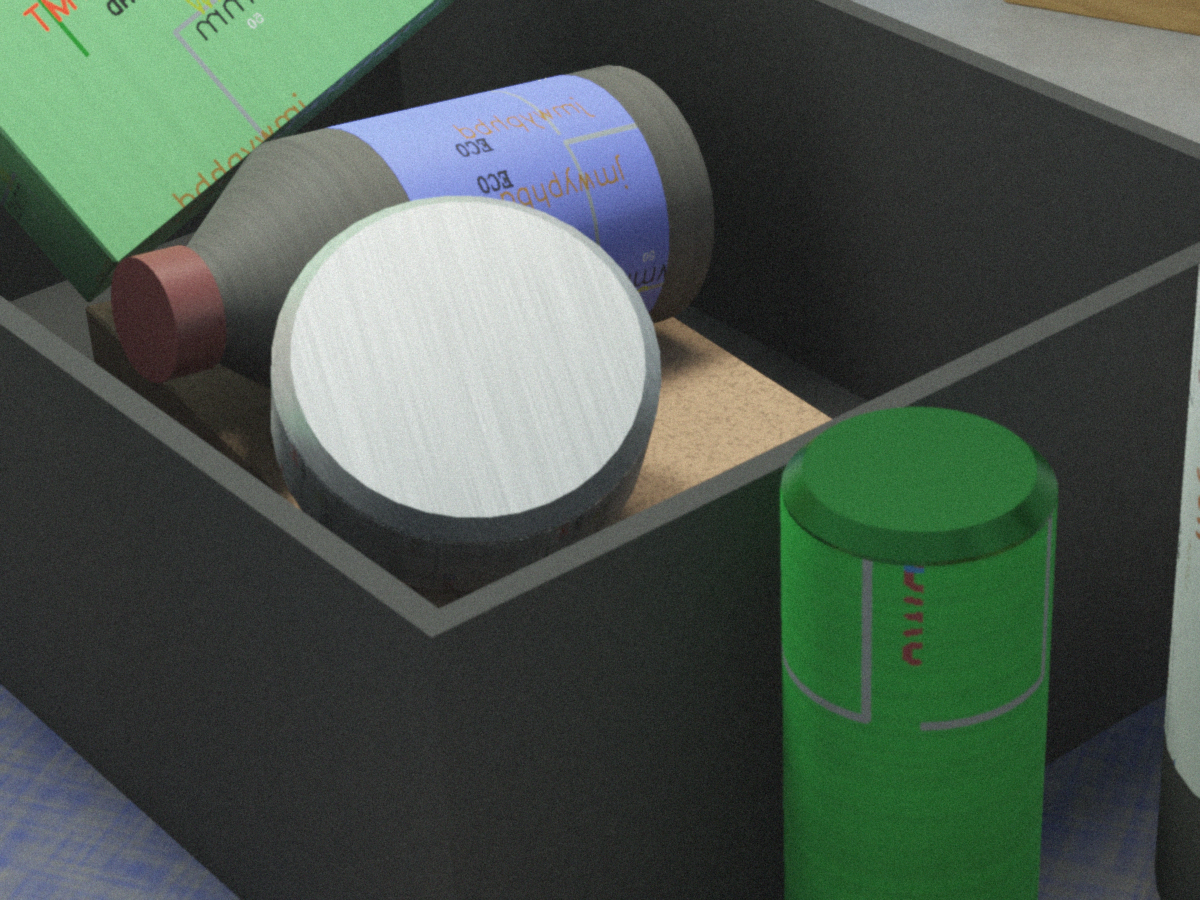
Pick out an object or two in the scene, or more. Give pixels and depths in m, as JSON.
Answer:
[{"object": "can", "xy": [462, 389], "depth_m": 0.625}]

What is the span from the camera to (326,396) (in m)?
0.62

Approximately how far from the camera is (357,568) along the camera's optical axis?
0.56 metres

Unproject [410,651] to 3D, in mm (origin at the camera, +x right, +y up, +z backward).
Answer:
(-36, -38, -549)

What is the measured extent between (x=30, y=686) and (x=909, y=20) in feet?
8.62

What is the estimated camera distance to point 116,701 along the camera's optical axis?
26.72 inches

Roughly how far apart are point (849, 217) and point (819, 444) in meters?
0.25

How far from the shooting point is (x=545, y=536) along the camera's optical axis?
62.1 centimetres

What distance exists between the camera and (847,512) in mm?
545

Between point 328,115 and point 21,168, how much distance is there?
0.27 metres

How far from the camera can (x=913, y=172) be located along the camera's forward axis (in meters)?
0.78

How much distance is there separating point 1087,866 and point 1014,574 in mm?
140

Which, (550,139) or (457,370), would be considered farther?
(550,139)

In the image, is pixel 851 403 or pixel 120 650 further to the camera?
pixel 851 403

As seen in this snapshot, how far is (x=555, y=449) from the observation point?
62.1 cm

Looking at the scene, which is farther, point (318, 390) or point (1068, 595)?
point (1068, 595)

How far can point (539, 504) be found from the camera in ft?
2.02

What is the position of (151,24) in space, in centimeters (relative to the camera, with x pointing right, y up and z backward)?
(-10.8, 10.2, -69.9)
